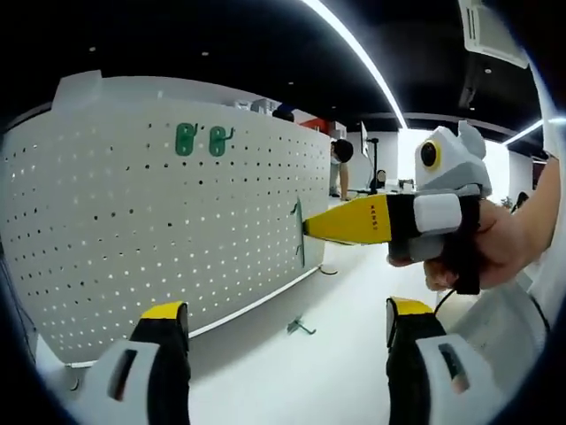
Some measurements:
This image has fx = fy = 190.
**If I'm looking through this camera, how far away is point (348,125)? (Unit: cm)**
Estimated at 483.5 centimetres.

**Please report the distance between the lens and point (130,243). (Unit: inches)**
Close to 6.8 inches.

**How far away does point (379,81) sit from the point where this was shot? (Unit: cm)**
Somewhere near 217.7 centimetres.

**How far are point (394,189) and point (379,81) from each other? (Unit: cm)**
~221.0 centimetres

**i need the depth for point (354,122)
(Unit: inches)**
Around 181.9 inches.

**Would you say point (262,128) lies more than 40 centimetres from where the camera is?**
No.

